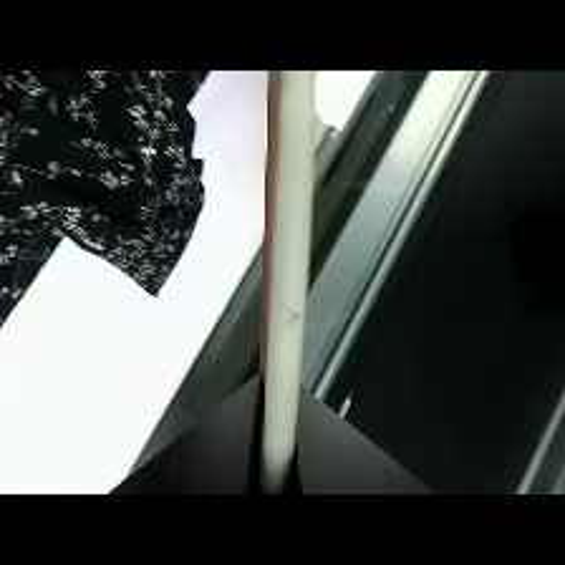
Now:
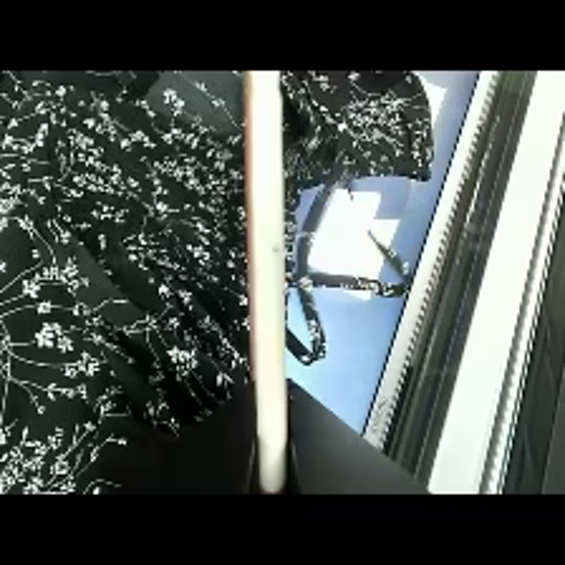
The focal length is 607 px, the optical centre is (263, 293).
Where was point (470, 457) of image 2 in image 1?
[403, 170]
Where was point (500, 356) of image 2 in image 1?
[446, 99]
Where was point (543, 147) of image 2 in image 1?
out of view
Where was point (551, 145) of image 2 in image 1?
out of view
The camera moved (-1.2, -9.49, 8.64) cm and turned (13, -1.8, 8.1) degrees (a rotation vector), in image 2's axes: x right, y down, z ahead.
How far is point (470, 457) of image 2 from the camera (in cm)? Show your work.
Same point in image 1: (403, 170)
Lens distortion: small
Without the rotation = (403, 170) rotated by (-13, 1.8, -8.1) degrees = (411, 289)
Disparity in y = 289 - 457 = -168 px
Pixels from centre = 289 - 293 = -4 px
Depth = (focal length * move down - pixels from centre * move ahead) / disparity = (607 * (-9.49) - (-4) * 8.64) / (-168) = (-5760.43 - (-34.56)) / (-168) = -5725.87 / (-168) = 34.1 cm
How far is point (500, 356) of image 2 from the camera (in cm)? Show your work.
Same point in image 1: (446, 99)
Lens distortion: small
Without the rotation = (446, 99) rotated by (-13, 1.8, -8.1) degrees = (439, 218)
Disparity in y = 218 - 356 = -138 px
Pixels from centre = 218 - 293 = -75 px
Depth = (focal length * move down - pixels from centre * move ahead) / disparity = (607 * (-9.49) - (-75) * 8.64) / (-138) = (-5760.43 - (-648)) / (-138) = -5112.43 / (-138) = 37.0 cm
